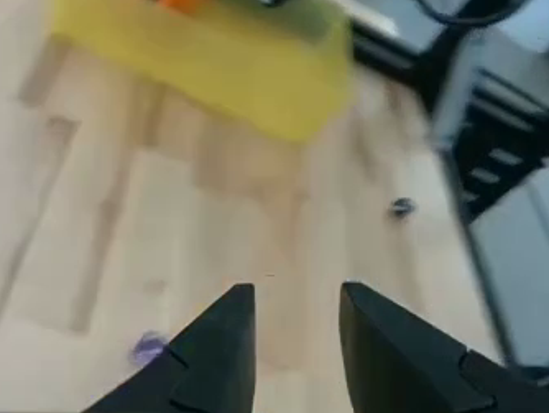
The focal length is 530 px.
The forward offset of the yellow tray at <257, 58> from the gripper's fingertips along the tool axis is 33.0 cm.
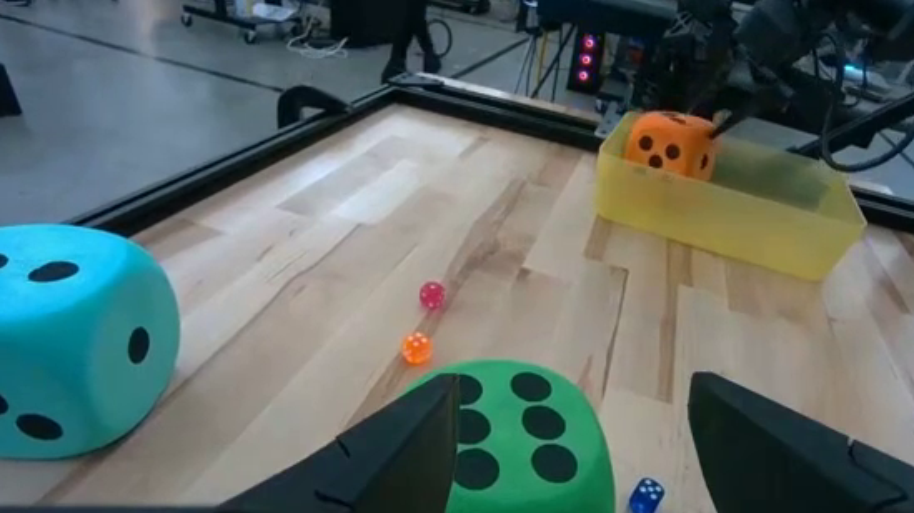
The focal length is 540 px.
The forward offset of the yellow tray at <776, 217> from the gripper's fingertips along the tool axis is 39.2 cm.
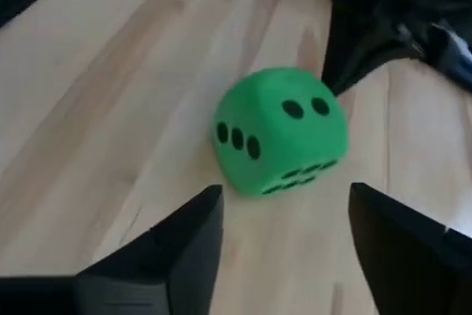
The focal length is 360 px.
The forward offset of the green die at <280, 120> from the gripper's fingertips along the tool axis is 13.2 cm.
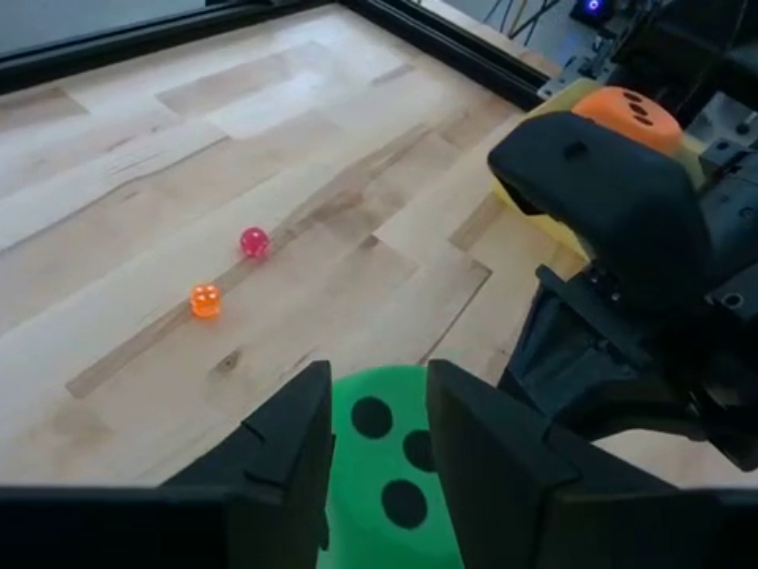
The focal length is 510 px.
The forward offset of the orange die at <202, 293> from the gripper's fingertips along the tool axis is 18.1 cm.
